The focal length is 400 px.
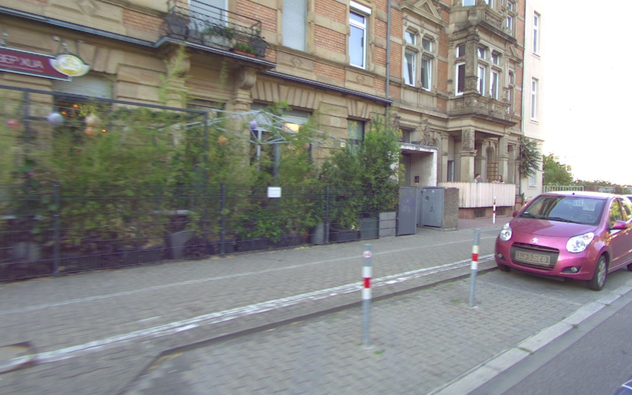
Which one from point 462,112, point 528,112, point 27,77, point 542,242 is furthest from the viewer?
point 528,112

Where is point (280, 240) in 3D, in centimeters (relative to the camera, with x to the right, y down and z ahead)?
(-72, 85, 813)

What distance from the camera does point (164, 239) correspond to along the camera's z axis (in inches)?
264

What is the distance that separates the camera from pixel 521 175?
71.7 feet

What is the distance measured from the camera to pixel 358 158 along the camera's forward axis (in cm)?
928

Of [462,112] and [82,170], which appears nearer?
[82,170]

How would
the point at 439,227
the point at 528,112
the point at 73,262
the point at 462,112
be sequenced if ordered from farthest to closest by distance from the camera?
the point at 528,112 → the point at 462,112 → the point at 439,227 → the point at 73,262

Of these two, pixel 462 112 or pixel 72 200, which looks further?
pixel 462 112

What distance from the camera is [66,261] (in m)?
5.63

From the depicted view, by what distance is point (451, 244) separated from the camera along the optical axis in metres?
9.17

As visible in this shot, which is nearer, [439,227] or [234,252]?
[234,252]

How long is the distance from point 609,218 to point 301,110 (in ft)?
27.7

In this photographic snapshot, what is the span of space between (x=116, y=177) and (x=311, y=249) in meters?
3.78

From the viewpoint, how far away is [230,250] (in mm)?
7419

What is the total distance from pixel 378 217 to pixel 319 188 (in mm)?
2054

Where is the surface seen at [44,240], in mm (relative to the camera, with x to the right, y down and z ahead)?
(-3790, 581, 5552)

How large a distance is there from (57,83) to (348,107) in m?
8.32

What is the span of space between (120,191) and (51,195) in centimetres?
88

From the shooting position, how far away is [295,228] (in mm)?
8486

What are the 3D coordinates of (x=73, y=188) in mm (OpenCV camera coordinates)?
(-3464, -131, 5668)

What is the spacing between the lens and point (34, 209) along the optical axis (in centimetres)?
542

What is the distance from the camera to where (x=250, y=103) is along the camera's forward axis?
36.2 ft

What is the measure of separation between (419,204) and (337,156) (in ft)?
14.5
